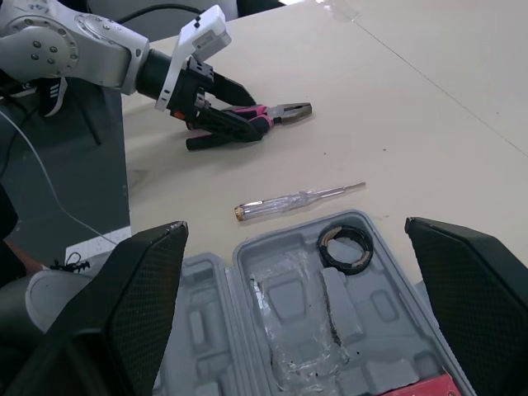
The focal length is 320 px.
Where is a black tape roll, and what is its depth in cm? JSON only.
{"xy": [356, 234], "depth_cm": 27.4}
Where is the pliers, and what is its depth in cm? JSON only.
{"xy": [262, 117], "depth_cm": 38.1}
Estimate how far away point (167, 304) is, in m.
0.08
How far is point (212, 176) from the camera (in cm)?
36.3
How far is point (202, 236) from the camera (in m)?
0.31
